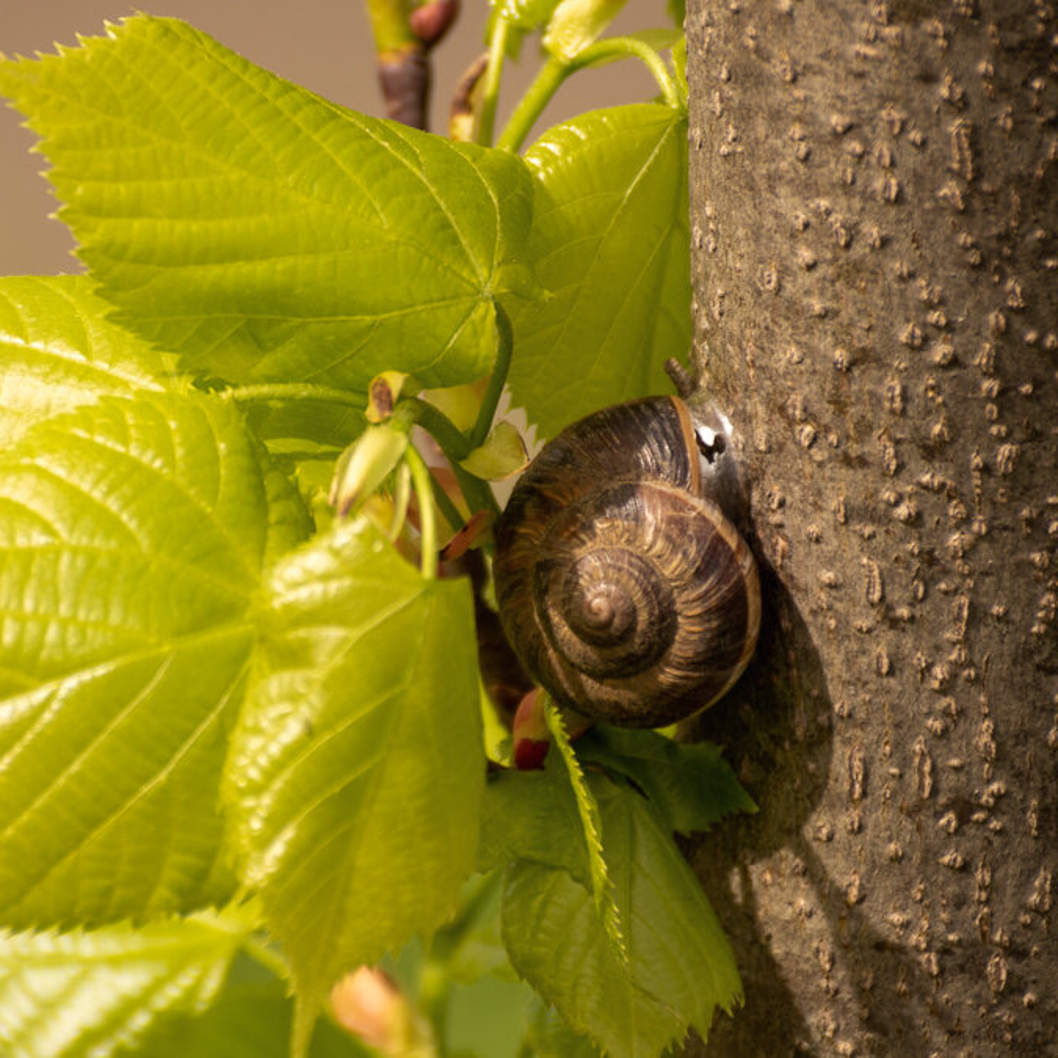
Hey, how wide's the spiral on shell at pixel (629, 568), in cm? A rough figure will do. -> 3
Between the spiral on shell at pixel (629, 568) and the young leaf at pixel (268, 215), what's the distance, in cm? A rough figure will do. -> 5
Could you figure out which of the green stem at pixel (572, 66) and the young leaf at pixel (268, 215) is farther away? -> green stem
